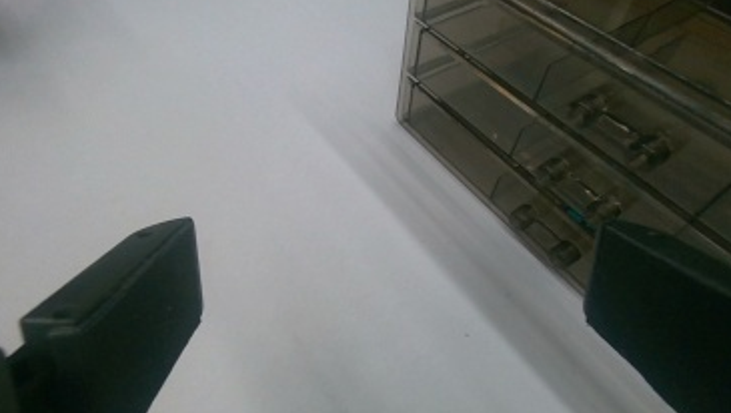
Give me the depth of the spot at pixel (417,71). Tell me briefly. 23.8cm.
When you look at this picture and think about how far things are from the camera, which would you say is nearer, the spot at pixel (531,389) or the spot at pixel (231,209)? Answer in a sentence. It's the spot at pixel (531,389).
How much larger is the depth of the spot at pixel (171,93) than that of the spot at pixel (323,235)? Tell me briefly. Something like 6.1cm.
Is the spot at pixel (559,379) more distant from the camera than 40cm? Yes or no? no
